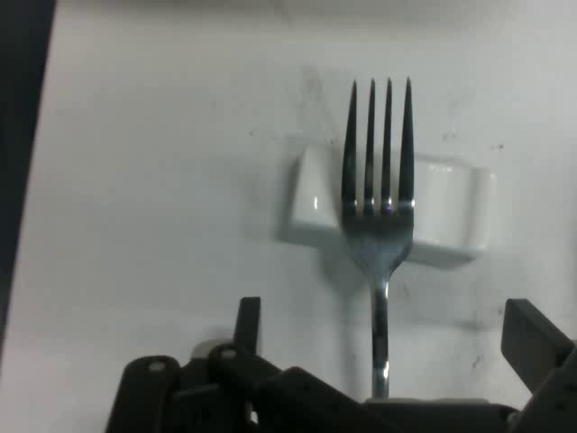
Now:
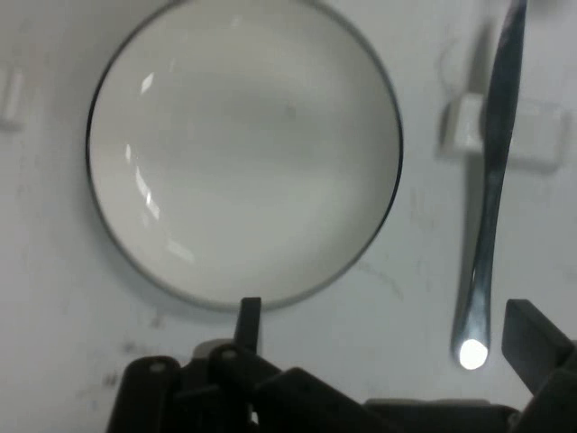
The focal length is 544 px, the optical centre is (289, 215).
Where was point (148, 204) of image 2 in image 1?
out of view
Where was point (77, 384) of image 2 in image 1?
out of view
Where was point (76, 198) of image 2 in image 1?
out of view
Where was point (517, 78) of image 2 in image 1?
out of view
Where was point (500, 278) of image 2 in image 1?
out of view
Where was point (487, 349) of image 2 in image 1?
out of view
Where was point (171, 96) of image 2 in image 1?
out of view
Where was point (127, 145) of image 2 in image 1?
out of view
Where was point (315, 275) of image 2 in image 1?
out of view
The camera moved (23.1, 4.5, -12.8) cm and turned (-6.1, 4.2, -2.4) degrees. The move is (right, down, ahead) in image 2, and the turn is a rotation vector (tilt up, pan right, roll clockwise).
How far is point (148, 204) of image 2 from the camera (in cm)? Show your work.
In image 1: out of view, so can't triangulate
Depth by eye ≈ 32.7 cm
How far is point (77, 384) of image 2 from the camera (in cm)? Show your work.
In image 1: out of view, so can't triangulate
Depth by eye ≈ 33.3 cm
